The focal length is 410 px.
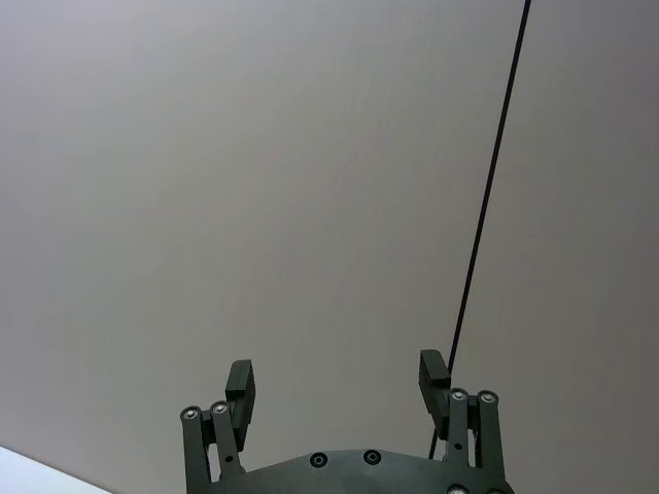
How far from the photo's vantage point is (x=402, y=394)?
0.372 metres

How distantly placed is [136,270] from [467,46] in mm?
393

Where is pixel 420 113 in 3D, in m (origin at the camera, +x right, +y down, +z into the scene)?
(0.078, -0.111, 0.335)

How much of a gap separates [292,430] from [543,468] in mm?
230

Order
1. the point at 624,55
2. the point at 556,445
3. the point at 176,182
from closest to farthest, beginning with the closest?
the point at 624,55 → the point at 556,445 → the point at 176,182

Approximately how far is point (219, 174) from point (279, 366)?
201 millimetres

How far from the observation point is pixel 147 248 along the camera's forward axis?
0.438 meters

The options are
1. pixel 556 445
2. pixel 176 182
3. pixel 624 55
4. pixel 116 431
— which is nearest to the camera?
pixel 624 55

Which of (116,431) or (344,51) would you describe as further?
(116,431)

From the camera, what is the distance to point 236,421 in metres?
0.134

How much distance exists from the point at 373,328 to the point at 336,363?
5.2 cm

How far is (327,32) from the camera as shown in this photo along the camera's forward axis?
35.0 centimetres

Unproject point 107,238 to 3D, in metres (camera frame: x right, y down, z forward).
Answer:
(-0.247, -0.010, 0.453)

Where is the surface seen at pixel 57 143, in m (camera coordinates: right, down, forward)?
(-0.307, -0.118, 0.457)

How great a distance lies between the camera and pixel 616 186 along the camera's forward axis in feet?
0.979

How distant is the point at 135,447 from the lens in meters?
0.484

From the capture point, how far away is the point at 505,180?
322mm

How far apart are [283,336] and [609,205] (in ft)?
0.979

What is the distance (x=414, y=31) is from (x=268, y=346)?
1.037 feet

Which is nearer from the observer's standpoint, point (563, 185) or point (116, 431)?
point (563, 185)

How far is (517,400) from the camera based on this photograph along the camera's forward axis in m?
0.340

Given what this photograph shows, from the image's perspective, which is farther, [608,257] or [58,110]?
[58,110]

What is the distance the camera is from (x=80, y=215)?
46.1 centimetres
